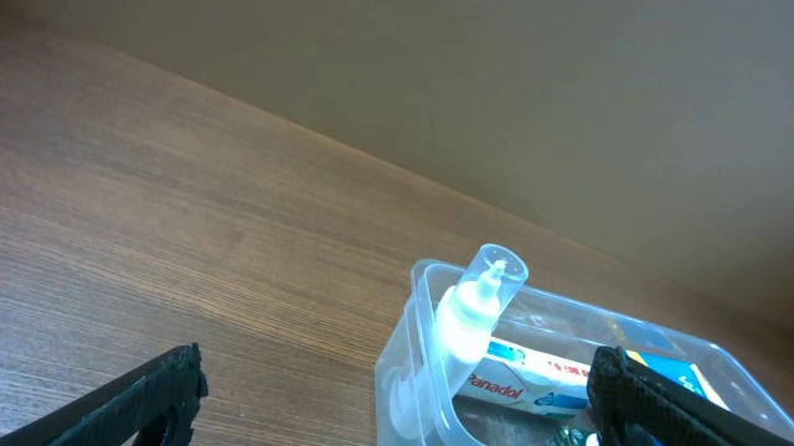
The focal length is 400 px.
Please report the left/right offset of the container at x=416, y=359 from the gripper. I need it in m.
0.011 m to the right
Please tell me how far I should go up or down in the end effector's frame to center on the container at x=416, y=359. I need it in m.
0.095 m down
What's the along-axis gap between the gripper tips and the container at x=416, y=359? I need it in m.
0.099 m
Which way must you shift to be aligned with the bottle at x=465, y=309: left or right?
right
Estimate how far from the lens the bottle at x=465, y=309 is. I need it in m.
0.223 m
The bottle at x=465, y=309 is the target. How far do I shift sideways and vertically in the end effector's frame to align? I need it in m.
0.038 m to the right / 0.068 m down
